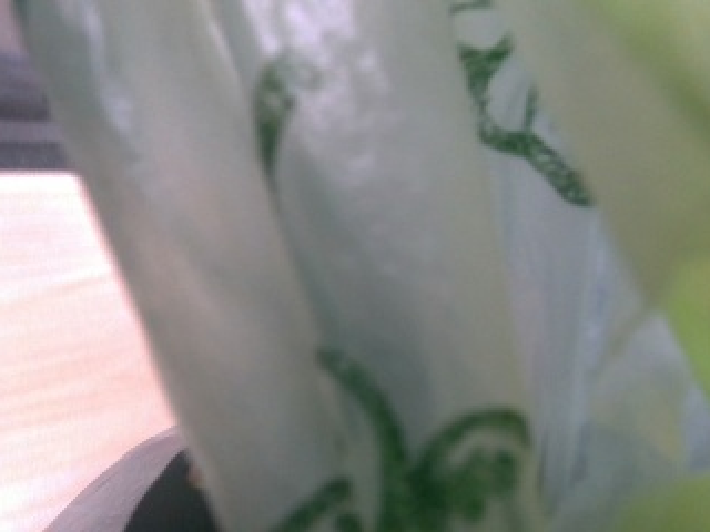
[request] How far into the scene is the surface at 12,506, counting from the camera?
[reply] 20.9 centimeters
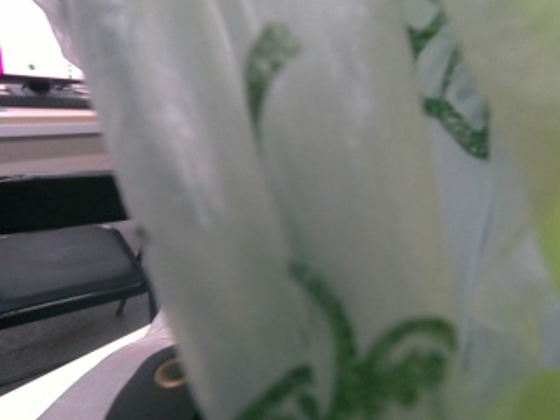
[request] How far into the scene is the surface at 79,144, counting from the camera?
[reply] 153.4 centimeters
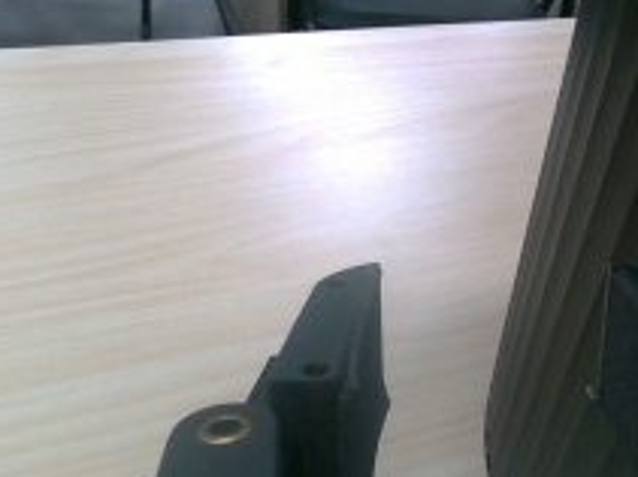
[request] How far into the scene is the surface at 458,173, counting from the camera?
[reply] 31.1 centimeters
